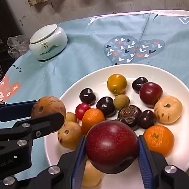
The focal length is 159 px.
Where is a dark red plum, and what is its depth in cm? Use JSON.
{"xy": [112, 147], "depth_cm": 9.7}
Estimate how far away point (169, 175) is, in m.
0.072
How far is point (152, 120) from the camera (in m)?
0.222
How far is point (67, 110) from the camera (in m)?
0.298
